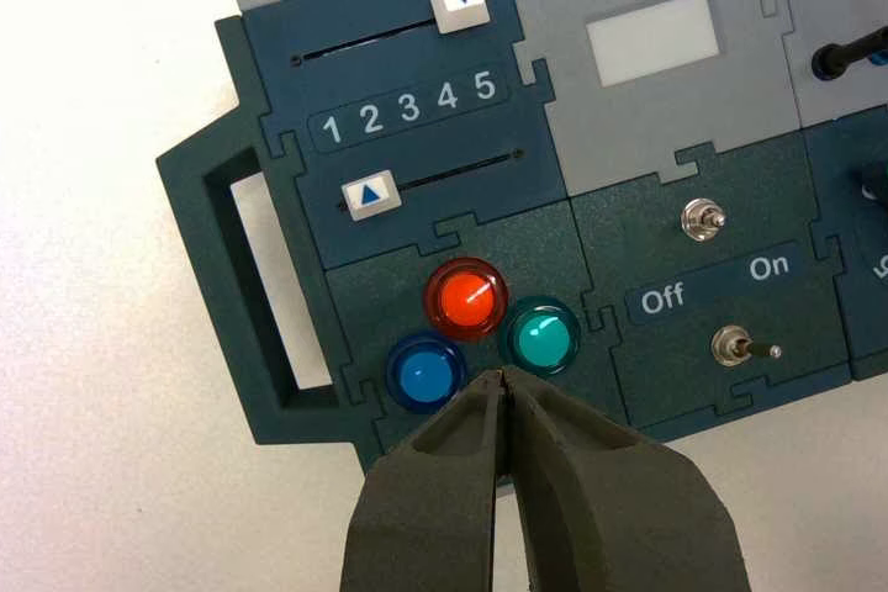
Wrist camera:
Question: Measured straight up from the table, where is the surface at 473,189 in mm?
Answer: about 84 mm

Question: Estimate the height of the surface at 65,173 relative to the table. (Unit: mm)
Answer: about 0 mm

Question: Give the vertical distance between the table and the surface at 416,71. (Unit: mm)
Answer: about 83 mm

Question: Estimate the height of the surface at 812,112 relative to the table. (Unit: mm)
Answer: about 84 mm

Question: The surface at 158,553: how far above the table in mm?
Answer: about 0 mm

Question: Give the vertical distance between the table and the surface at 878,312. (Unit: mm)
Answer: about 84 mm

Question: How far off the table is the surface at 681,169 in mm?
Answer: about 84 mm

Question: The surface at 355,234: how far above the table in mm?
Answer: about 83 mm

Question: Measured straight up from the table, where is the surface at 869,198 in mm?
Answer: about 85 mm

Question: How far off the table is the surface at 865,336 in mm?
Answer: about 84 mm

